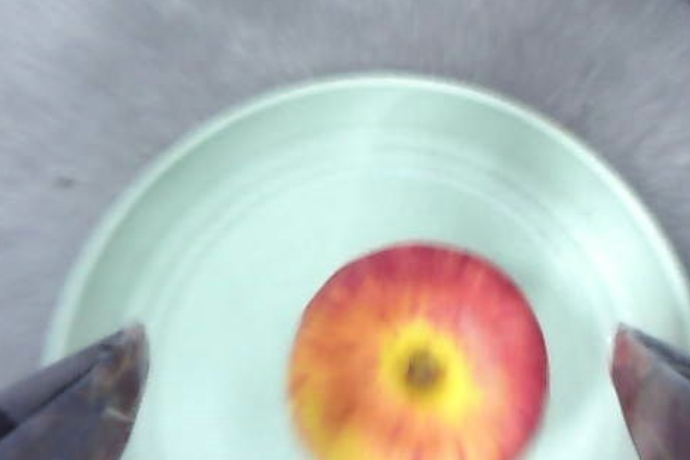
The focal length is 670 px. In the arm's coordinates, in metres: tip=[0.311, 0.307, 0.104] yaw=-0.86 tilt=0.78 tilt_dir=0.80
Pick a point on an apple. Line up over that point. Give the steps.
Apple: pixel (417, 371)
Spot straight below the gripper: (391, 364)
Offset right in the picture ≈ 0.006 m
Offset up in the picture ≈ -0.001 m
Picture right, in the arm's axes = (cos(yaw), sin(yaw)) = (cos(-0.86), sin(-0.86)) = (0.652, -0.758)
Picture up, in the arm's axes = (-sin(yaw), cos(yaw)) = (0.758, 0.652)
Move = offset right × picture right + offset up × picture up = 0.006 × (0.652, -0.758) + (-0.001) × (0.758, 0.652) = (0.003, -0.005) m
New position = tip + move = (0.311, 0.307) + (0.003, -0.005) = (0.314, 0.302) m
Distance to move = √(0.003² + (-0.005)²) = 0.006 m
Lined up before moving (within 0.02 m)? 0.006 < 0.02, so yes
